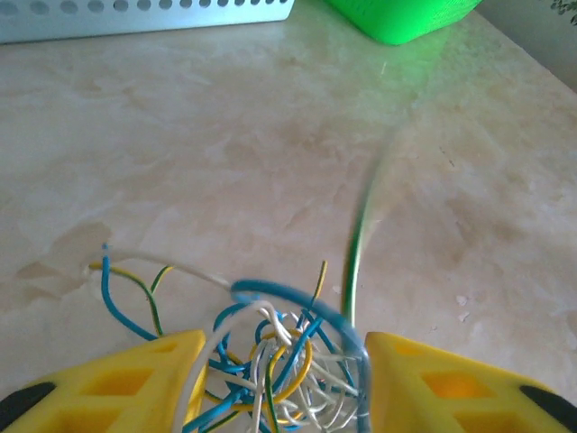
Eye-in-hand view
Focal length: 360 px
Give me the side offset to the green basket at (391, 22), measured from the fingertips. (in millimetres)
98 mm to the right
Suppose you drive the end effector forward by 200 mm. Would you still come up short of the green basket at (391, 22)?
Yes
